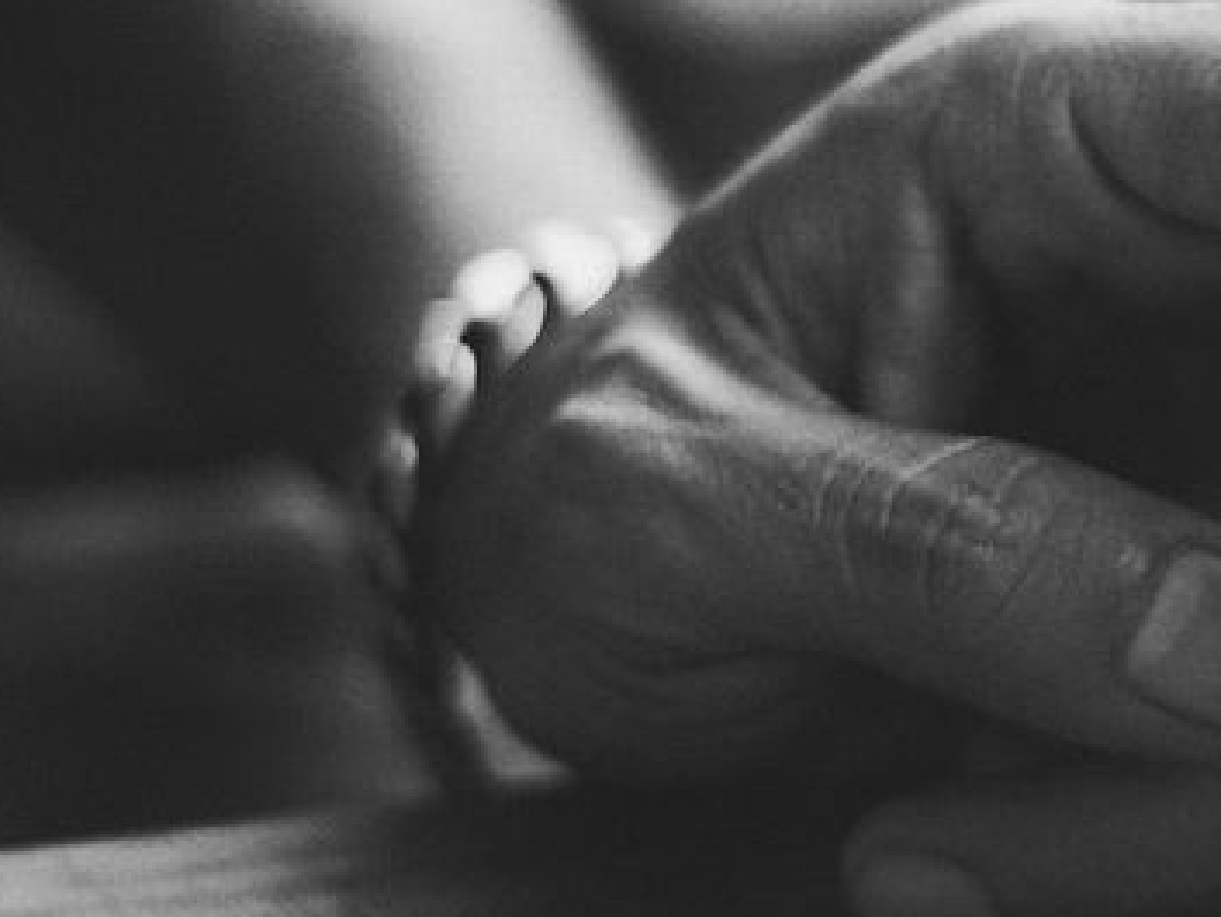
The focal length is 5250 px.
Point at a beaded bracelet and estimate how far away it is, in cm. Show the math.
Position in the image: (434, 434)
Edge pixels: (420, 752), (537, 226)
Apparent size = √((537 − 420)² + (752 − 226)²) = 539 px
Real size ≈ 6.3 cm
Depth = focal length × real size ÷ apparent size = 5250 × 6.3 ÷ 539 = 61.4 cm
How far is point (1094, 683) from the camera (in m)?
0.540
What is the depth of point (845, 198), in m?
0.574
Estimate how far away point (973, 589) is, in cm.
53.9
